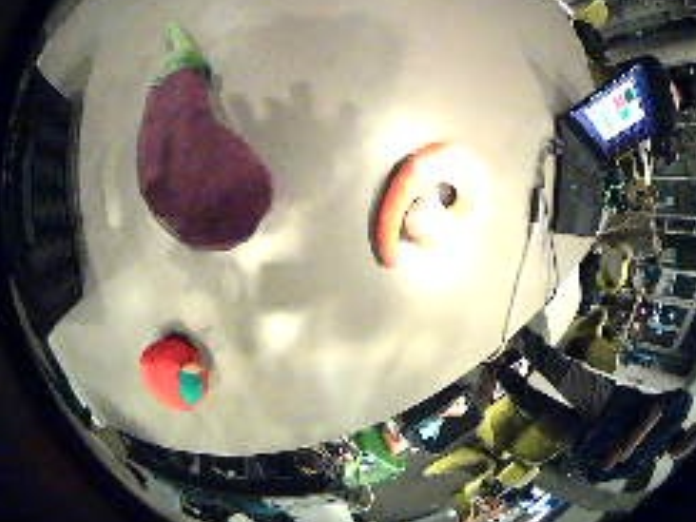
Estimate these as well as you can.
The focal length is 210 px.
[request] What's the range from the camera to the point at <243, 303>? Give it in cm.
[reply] approximately 21.2 centimetres
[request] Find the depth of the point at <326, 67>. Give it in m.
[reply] approximately 0.161 metres
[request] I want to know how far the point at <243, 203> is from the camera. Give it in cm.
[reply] approximately 12.4 centimetres
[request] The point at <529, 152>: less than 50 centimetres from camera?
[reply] yes
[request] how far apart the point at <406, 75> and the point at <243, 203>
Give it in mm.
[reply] approximately 223 millimetres
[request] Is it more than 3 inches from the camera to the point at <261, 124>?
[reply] yes
